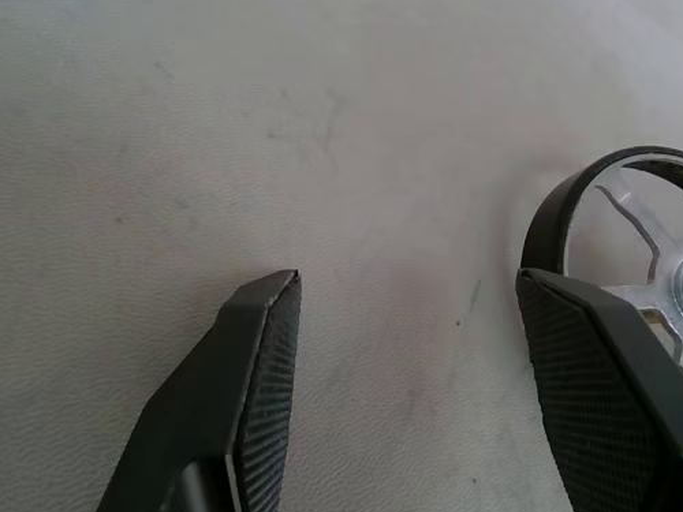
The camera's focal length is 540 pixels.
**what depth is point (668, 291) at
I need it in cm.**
About 12.3cm from the camera.

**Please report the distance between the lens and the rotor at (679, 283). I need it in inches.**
Looks like 4.8in.

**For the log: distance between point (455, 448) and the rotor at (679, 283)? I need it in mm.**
Estimated: 66mm.

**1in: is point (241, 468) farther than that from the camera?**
yes

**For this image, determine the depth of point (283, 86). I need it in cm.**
Somewhere near 12.5cm.

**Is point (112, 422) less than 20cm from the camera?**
yes

